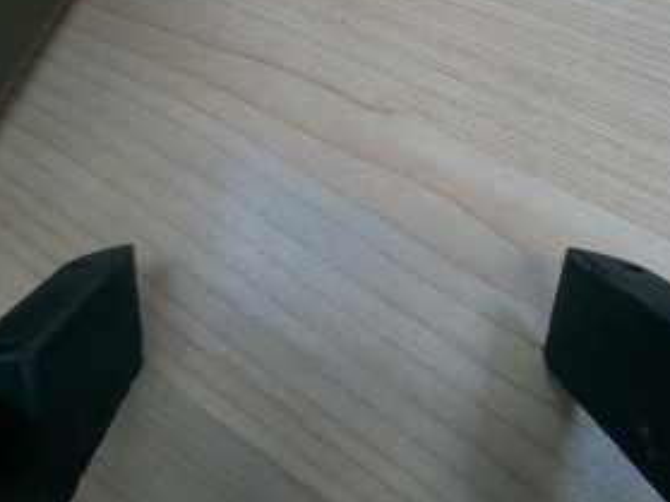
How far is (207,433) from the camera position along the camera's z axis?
92 mm

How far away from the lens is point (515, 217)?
11.9cm

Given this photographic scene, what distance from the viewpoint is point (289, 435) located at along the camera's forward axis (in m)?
0.093

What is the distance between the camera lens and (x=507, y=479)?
0.093 m

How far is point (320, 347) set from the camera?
10.2 centimetres

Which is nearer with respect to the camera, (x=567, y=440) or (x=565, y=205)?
(x=567, y=440)

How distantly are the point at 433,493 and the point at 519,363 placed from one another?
0.030 meters

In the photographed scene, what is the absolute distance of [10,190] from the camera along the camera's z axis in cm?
11.4

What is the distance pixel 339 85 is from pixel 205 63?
3.6 centimetres

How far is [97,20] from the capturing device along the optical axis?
0.465 feet

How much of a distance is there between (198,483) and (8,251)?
0.211 ft

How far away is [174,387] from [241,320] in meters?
0.018

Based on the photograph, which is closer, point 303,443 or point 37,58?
point 303,443

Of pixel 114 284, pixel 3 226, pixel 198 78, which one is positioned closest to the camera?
pixel 114 284

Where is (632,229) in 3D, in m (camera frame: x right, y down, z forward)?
(0.065, -0.005, 0.120)

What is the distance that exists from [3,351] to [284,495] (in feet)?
0.172

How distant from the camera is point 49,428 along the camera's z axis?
6.0cm

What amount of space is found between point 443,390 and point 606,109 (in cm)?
8.6

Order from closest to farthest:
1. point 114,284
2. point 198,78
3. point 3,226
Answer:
point 114,284
point 3,226
point 198,78

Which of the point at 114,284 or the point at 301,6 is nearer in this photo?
the point at 114,284

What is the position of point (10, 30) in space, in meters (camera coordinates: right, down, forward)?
(-0.090, -0.062, 0.138)

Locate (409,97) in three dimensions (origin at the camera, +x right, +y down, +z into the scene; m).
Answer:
(0.019, -0.039, 0.134)

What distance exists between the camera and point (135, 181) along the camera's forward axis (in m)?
0.117
